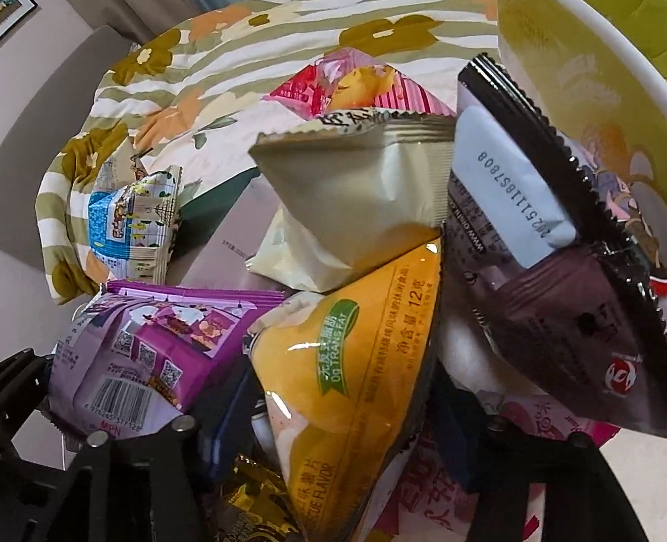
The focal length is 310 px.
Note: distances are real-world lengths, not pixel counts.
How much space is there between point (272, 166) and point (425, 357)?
64 millimetres

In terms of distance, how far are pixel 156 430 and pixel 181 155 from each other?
0.831 ft

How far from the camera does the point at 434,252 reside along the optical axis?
85 mm

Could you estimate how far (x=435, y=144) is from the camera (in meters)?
0.08

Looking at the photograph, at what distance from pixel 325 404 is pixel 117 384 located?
9.1 cm

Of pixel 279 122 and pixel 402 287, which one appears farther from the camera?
pixel 279 122

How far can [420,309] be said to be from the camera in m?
0.08

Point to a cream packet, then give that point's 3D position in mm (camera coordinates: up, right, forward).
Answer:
(367, 201), at (19, 9, 81)

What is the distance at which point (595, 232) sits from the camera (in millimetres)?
47

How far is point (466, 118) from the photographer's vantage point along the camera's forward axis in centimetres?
6.0

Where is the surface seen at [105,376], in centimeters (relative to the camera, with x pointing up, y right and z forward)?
(-4.3, -9.6, 9.8)

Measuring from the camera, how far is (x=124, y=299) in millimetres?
130

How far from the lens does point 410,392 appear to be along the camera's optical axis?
0.07 m

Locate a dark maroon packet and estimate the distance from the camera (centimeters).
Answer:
[564, 292], 5.8 centimeters

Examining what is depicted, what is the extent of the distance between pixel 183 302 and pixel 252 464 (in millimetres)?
76

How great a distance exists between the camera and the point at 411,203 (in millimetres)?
82

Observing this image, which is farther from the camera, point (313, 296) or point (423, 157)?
point (313, 296)

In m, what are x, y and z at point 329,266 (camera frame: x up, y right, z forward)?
(0.001, -0.001, 0.093)

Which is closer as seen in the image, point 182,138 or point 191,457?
point 191,457

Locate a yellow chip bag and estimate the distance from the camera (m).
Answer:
(352,368), 0.076 m

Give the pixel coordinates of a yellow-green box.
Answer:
(614,115)
